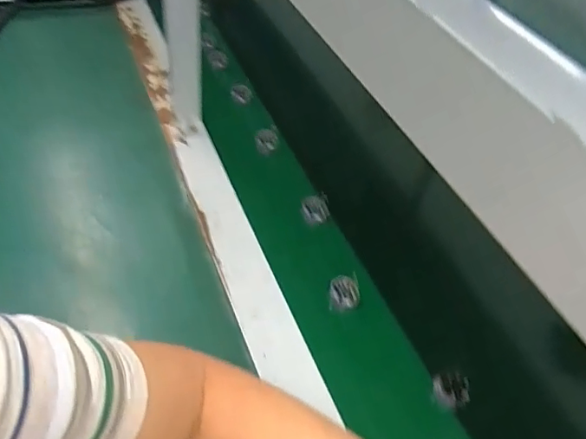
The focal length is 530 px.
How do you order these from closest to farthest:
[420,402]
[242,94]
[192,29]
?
[420,402] < [242,94] < [192,29]

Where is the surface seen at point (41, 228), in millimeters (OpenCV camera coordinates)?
(-269, 9, 569)

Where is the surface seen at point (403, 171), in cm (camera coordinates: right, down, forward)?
(21.8, -9.4, 105.3)

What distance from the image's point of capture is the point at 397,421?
44.3cm

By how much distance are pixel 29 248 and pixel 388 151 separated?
676mm

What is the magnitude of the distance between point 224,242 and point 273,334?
0.130 metres

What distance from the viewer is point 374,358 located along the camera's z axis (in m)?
0.484

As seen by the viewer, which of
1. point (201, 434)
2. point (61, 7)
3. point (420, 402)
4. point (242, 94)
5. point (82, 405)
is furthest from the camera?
point (61, 7)

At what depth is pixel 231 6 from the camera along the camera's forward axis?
32.06 inches

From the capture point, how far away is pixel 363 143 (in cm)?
101.9

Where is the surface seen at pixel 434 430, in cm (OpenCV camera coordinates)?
(11.6, 17.3, 43.4)

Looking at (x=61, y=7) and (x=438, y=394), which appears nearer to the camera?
(x=438, y=394)

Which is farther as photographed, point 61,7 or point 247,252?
point 61,7

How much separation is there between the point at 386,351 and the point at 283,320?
0.328ft

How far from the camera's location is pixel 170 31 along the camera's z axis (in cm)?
104.4

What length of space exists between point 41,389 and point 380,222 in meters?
0.909

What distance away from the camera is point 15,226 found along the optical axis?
568mm

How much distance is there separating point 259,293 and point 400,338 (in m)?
0.134

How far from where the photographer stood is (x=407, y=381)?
0.451 m

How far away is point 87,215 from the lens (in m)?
0.599

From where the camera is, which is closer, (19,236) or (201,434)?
(201,434)

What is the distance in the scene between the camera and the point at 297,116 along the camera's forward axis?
97.5cm

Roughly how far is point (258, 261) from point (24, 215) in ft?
0.875
